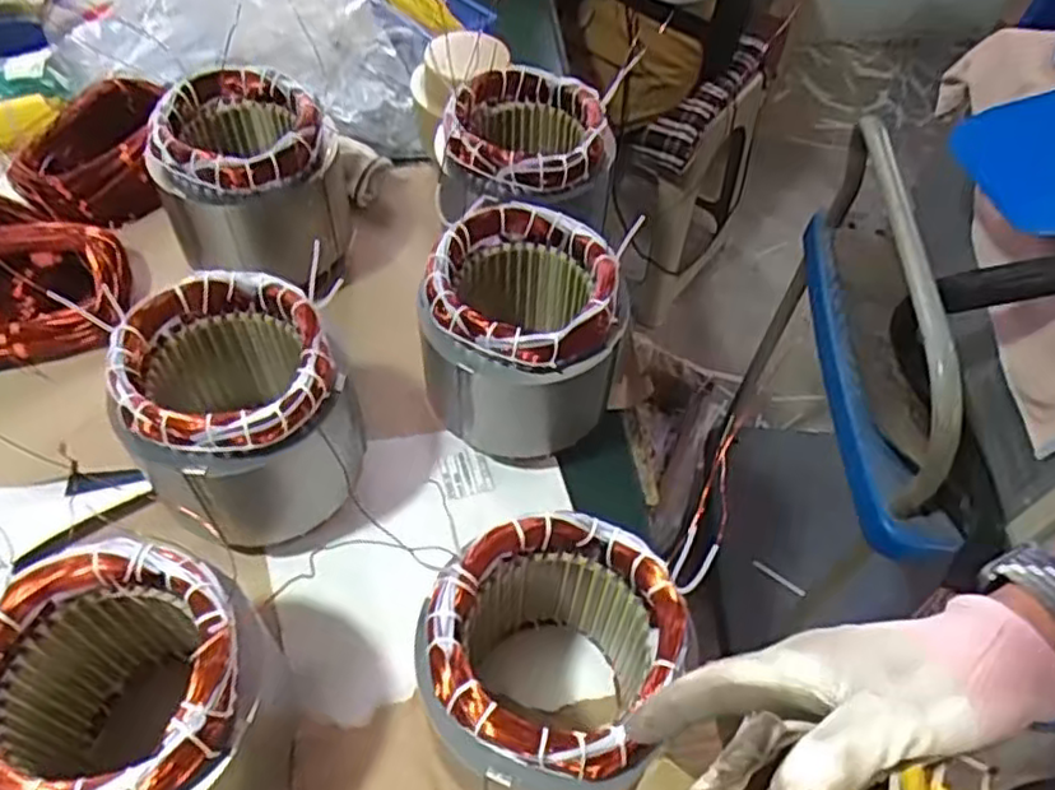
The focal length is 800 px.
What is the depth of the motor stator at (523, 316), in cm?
64.0
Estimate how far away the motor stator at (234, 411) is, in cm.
58.3
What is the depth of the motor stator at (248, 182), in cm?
71.4
